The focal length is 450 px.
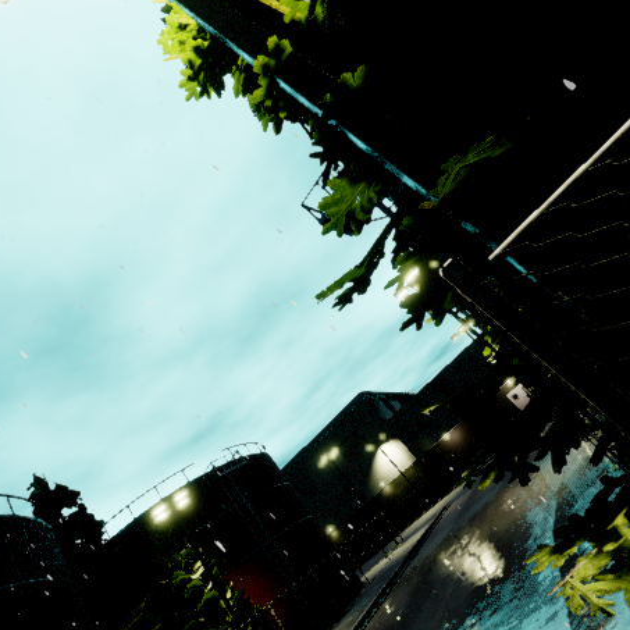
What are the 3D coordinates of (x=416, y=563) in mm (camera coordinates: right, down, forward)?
(5395, 13575, 23851)

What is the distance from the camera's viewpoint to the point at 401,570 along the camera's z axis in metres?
25.1

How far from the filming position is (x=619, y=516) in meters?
2.70

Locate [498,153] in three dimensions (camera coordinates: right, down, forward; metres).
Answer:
(0.74, -0.65, 1.96)

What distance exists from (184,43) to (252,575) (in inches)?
1161

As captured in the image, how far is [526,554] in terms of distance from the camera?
11657mm

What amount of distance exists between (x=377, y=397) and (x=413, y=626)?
52.0 meters

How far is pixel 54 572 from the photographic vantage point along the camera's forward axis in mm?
17880

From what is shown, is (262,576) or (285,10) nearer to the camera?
(285,10)

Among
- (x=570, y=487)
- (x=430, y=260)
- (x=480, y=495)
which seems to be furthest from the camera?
(x=480, y=495)

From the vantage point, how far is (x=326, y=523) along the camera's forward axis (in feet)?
193

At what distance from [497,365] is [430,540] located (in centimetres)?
2899

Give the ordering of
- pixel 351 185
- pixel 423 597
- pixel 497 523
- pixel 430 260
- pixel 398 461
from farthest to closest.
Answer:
pixel 398 461, pixel 497 523, pixel 423 597, pixel 351 185, pixel 430 260

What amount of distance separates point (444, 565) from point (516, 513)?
12.4 feet

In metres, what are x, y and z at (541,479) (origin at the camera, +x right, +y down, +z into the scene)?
(9.49, 7.06, 19.42)

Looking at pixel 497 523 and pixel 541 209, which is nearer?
pixel 541 209

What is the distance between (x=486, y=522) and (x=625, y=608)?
49.6ft

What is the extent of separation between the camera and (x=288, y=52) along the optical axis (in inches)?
113

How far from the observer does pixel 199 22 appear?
345cm

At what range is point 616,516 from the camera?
272cm

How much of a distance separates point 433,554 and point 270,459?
17070 millimetres

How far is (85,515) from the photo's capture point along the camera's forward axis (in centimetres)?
2487

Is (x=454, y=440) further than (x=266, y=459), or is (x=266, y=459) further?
(x=454, y=440)
